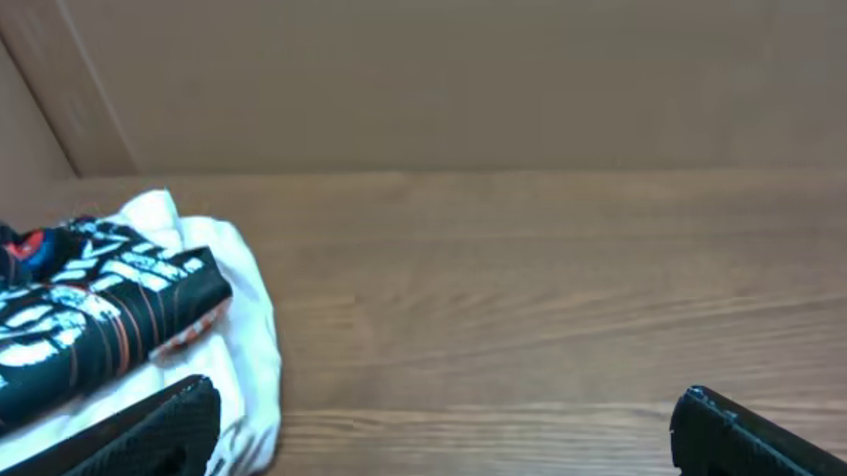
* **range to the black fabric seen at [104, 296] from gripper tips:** 0.27m
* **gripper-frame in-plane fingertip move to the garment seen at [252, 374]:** 0.14m left, 0.16m down
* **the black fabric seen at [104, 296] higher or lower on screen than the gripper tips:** higher
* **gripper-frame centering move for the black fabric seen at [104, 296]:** 0.20m left, 0.08m down
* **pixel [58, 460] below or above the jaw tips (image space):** below
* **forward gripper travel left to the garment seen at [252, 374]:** 0.19m
